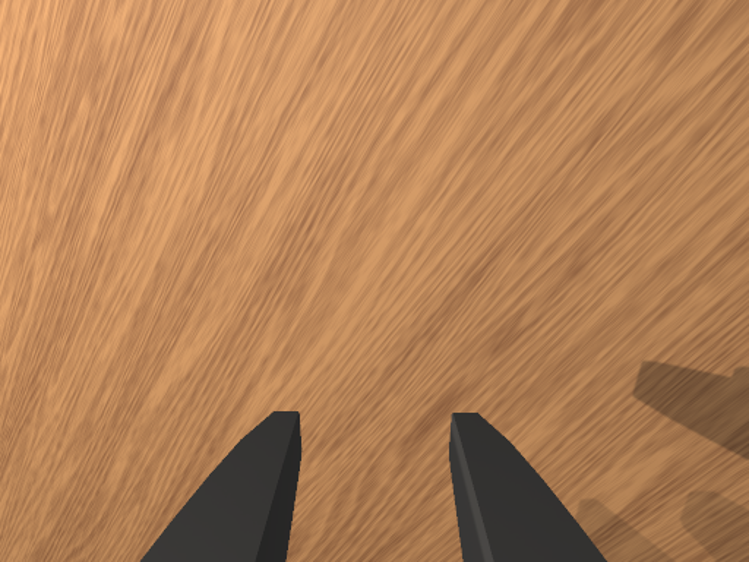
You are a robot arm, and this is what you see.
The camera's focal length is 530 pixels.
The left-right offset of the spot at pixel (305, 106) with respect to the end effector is 3.0 centimeters to the left.
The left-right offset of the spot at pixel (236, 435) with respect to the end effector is 8.0 centimeters to the left.
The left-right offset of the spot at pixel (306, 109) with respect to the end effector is 3.0 centimeters to the left.
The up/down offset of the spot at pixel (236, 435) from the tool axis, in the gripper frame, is 10.6 centimeters down.
